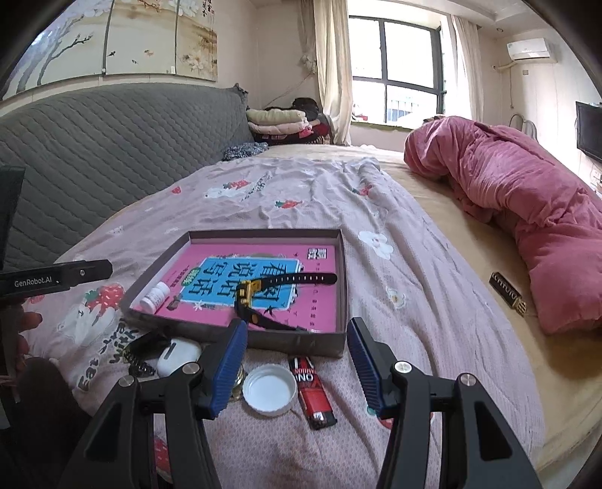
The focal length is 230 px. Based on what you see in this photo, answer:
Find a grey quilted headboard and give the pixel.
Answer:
(112,143)

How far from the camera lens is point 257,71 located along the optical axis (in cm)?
210.3

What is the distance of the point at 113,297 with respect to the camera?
0.299 m

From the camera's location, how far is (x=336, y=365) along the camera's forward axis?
21.8cm

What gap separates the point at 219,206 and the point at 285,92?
254.5 cm

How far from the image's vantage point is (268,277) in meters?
0.292

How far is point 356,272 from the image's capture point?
341 mm

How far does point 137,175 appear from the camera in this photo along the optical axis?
2.399 ft

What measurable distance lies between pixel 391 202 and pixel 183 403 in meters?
0.563

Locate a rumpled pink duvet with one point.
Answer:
[527,210]

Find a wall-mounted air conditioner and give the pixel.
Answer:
(531, 49)

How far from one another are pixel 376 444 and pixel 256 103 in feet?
9.481

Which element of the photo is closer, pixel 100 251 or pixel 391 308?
pixel 391 308

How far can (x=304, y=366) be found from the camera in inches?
8.47

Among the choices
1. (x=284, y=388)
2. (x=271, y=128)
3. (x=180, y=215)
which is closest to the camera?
(x=284, y=388)

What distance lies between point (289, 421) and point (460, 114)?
3526mm

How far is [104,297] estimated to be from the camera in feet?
0.958

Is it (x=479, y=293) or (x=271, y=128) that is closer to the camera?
(x=479, y=293)

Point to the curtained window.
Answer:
[395, 71]

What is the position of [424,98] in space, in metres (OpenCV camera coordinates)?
(1.942, -2.543, 2.481)

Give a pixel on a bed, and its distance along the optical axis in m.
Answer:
(338, 196), 0.639 m

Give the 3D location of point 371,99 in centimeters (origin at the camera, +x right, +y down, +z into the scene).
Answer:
(108.1, -244.7, 270.0)
